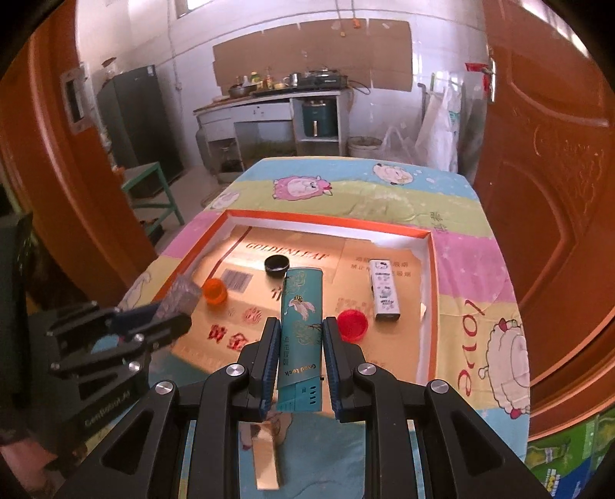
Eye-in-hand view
### Figure out whether pixel [258, 261] or the tan flat box at [265, 461] is nearer the camera.
the tan flat box at [265, 461]

### Guess how far pixel [403, 104] is from the lens.
147.4 centimetres

### Depth of pixel [367, 400] from the viewer?
6.9 centimetres

### Of pixel [162, 168] and pixel [249, 98], which one is farther from the camera?
pixel [162, 168]

### How far away from the viewer does pixel [242, 453] sit?
14.8 centimetres

### I want to know how far pixel [151, 214] is from the camera.
171.9 centimetres

### dist pixel [249, 98] to the tan flat box at [265, 461]?
187.6 centimetres

